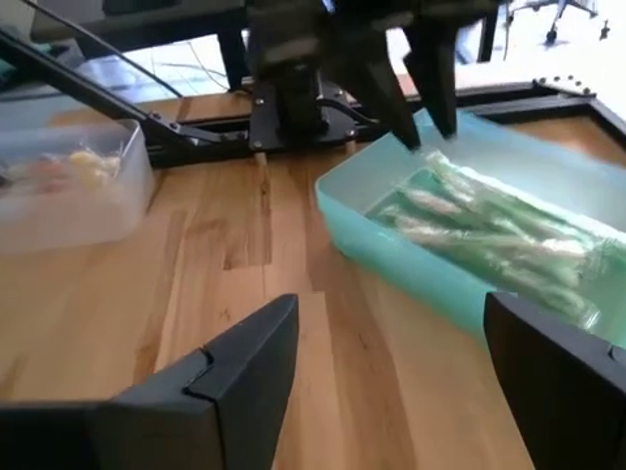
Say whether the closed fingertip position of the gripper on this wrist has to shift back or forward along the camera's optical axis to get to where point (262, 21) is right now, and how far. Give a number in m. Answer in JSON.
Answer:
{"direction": "forward", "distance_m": 0.123}

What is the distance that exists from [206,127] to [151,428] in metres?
0.544

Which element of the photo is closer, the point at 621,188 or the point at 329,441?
the point at 329,441

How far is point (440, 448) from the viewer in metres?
0.258

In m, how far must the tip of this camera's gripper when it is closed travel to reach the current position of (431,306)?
0.241

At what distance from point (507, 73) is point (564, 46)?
2.688 m

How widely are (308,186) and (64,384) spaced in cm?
27.8

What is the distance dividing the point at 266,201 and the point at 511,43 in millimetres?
2969

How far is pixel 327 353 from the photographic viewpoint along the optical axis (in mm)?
317

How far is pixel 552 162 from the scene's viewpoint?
0.374 m

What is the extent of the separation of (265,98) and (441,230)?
0.318 meters

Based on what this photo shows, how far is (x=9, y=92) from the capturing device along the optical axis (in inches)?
105.63

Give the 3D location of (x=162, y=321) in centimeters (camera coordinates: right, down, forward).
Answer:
(-12.1, 7.1, 35.9)

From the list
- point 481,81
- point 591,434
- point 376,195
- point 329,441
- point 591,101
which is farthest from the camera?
point 481,81

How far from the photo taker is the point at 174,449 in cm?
4.9

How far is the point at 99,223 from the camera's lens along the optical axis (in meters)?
0.422

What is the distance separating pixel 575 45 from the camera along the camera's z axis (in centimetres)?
262.5

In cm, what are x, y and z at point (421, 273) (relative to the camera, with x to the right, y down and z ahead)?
(8.2, 2.9, 31.1)

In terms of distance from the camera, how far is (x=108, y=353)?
1.124ft

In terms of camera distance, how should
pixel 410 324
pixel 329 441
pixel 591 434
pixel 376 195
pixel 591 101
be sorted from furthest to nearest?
pixel 591 101, pixel 376 195, pixel 410 324, pixel 329 441, pixel 591 434

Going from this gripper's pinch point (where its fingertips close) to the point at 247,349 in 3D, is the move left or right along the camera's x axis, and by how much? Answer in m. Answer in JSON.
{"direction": "left", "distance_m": 0.034}

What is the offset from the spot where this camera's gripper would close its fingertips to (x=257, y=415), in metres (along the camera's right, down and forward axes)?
(-0.032, 0.013, -0.032)

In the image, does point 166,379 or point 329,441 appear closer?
point 166,379

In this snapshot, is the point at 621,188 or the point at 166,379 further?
the point at 621,188

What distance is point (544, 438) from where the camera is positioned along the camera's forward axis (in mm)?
75

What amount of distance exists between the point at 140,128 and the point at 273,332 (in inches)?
17.66

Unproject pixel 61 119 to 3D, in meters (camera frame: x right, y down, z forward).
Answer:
(-0.326, -0.151, 0.589)
